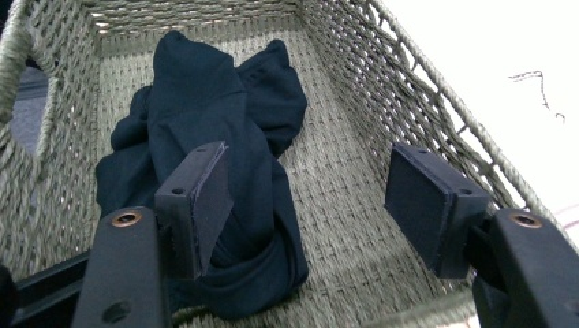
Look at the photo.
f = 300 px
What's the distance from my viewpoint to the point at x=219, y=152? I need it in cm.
9.9 centimetres from the camera.
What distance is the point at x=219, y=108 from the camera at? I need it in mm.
It's roughly 189 millimetres from the lens.
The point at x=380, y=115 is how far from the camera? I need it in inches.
That's 9.8 inches.
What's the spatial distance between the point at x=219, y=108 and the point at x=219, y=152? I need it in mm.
roughly 98 millimetres
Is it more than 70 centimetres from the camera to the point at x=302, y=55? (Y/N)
N
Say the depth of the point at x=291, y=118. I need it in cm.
Approximately 26.0 centimetres.
